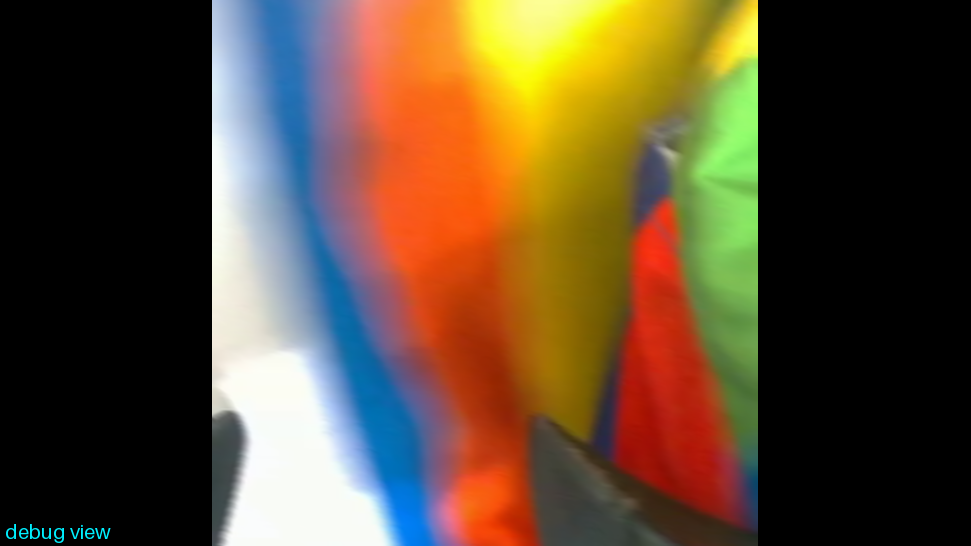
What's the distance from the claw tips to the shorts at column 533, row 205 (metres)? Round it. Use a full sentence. The shorts at column 533, row 205 sits 0.06 meters from the gripper's fingertips.
